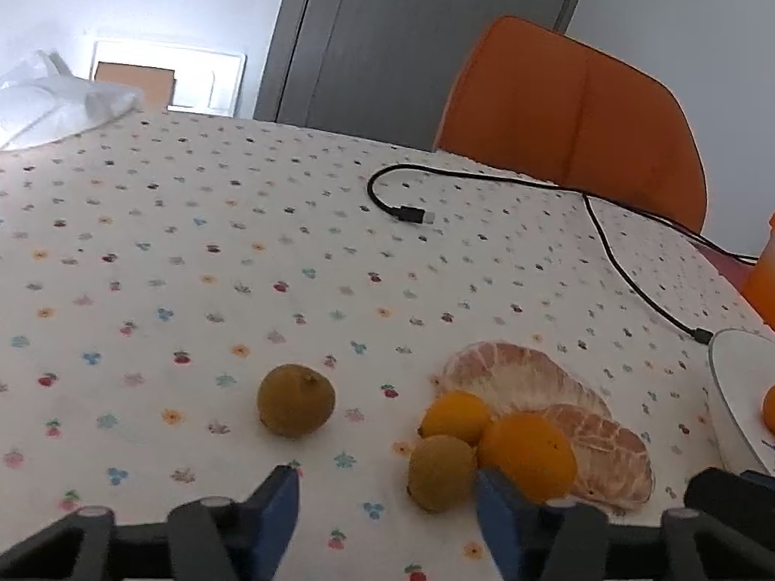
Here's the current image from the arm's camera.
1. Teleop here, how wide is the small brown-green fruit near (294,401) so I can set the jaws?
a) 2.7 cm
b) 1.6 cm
a
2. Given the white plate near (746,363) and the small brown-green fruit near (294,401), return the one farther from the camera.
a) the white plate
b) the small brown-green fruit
a
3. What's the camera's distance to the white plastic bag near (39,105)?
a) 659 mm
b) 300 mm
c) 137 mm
b
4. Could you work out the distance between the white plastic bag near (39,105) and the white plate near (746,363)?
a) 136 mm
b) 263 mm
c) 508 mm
c
